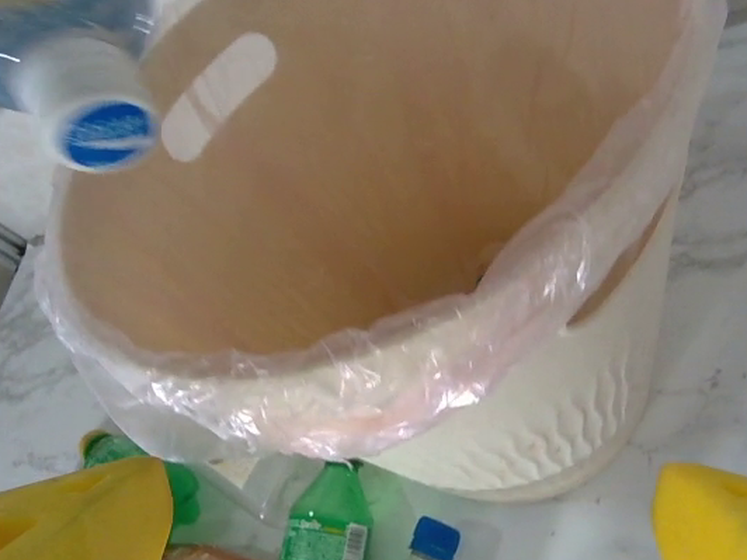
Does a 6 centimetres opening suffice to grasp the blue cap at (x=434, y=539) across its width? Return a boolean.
True
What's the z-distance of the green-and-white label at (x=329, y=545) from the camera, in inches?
I'd say 14.4 inches.
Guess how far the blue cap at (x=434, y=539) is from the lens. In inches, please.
14.0 inches.
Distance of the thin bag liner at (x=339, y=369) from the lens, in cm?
It's 14.1 centimetres away.
